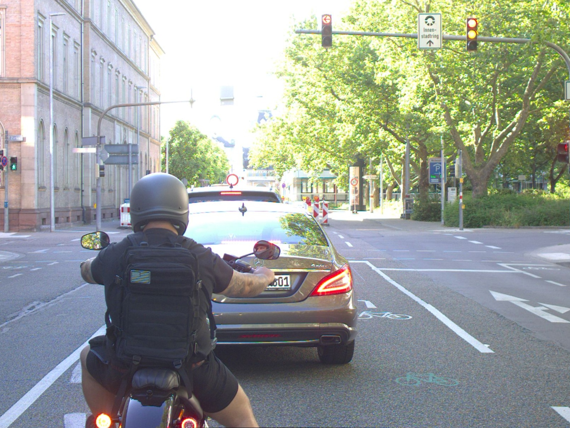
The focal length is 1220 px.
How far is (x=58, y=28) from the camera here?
168 feet

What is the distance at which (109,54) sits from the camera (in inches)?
2531

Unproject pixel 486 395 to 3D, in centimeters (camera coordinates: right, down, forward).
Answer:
(154, 138, 935)

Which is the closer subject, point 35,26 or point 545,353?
point 545,353

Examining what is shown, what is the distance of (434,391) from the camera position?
9.50 meters

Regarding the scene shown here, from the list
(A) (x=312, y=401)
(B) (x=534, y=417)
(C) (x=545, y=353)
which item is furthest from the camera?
(C) (x=545, y=353)

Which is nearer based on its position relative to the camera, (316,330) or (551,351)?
(316,330)

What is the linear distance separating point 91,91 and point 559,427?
53.5 meters

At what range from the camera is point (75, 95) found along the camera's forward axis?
179 ft

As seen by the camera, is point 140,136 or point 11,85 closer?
point 11,85

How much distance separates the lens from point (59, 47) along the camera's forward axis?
169 ft

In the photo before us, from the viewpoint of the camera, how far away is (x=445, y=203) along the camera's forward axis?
71.7m

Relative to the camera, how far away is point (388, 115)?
71.7 meters

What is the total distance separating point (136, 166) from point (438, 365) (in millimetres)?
67365

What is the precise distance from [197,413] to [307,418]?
3360 mm

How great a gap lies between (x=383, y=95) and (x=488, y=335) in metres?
57.4

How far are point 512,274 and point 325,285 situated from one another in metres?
14.9

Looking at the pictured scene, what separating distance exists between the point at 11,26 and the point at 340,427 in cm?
4272

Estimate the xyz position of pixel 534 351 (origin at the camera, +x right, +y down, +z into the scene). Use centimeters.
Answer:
(245, 134, 1203)

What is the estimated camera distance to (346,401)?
352 inches

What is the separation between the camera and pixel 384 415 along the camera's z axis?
27.7ft

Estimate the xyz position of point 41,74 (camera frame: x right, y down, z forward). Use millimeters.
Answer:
(-9628, -5480, 48140)

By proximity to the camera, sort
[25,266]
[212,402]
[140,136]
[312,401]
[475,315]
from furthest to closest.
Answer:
[140,136], [25,266], [475,315], [312,401], [212,402]
